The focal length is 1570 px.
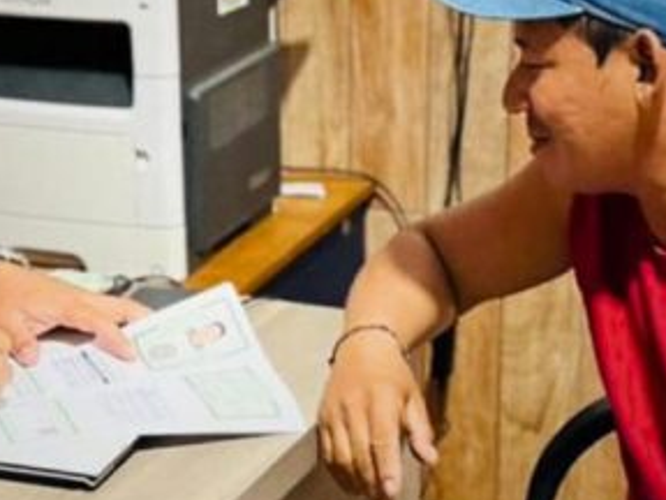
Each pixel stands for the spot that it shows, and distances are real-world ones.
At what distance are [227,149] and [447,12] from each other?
49 cm

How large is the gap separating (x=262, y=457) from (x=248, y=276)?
965 millimetres

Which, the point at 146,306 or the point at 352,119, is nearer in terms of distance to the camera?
the point at 146,306

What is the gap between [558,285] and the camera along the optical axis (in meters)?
2.69

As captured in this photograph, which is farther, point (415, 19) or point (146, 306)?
point (415, 19)

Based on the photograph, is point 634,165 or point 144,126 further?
point 144,126

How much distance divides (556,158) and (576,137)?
0.06m

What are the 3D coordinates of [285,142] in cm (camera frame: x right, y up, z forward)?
(-8, 19, 278)

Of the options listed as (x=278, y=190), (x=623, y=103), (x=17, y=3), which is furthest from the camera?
(x=278, y=190)

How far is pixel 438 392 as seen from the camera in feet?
9.23

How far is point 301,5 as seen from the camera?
2.67 metres

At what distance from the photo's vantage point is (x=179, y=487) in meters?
1.31

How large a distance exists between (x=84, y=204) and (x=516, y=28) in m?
1.05

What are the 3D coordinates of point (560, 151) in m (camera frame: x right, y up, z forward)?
(0.20, 0.09, 1.43)

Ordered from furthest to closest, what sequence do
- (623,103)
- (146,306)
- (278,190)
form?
(278,190) → (146,306) → (623,103)

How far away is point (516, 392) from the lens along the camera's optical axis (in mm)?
2787

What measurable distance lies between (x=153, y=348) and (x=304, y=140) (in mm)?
1257

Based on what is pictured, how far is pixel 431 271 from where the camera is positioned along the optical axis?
1.68 metres

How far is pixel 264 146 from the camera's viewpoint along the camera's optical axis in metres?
2.50

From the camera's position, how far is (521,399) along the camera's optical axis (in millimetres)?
2790

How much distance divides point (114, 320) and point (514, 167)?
3.99 feet

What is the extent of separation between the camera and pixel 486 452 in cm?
285

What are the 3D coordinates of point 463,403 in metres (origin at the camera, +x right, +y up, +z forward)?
(0.23, -0.27, 2.83)
